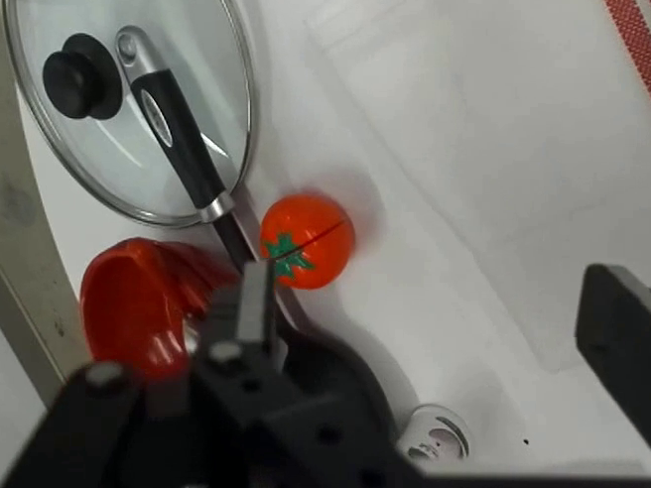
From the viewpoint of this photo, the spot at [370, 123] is 0.384 metres away.
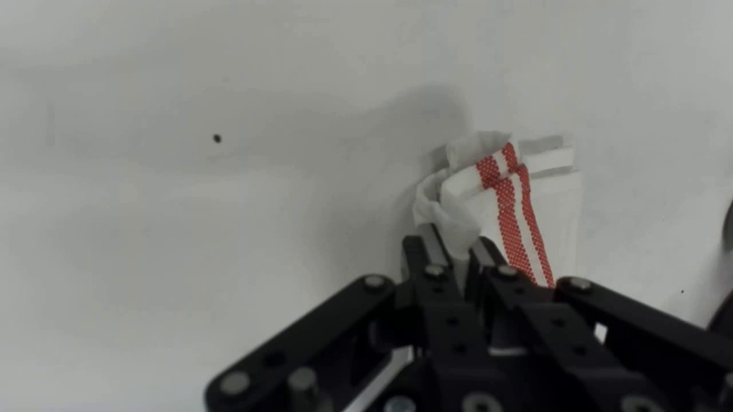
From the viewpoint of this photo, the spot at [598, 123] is 0.276 metres away.
